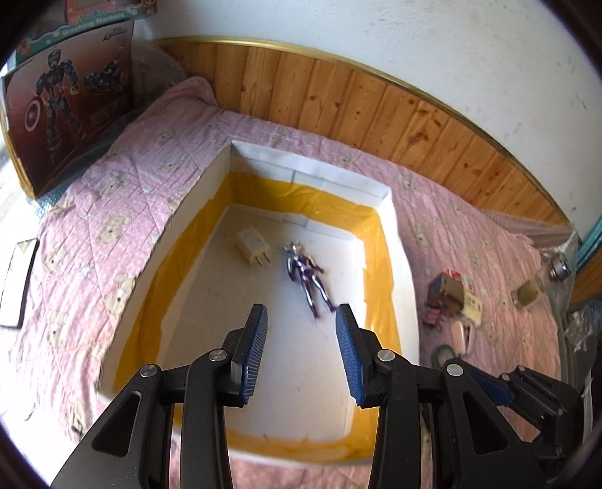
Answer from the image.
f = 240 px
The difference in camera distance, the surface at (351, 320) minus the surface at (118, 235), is -18.2 cm.
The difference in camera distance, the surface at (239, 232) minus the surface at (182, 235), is 10.2 cm.
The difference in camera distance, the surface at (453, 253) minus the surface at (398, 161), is -16.5 cm.
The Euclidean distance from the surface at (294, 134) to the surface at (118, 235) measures 47.6 cm.
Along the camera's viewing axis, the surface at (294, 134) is 57.1 cm out.
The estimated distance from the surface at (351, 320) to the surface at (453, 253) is 46.0 cm.
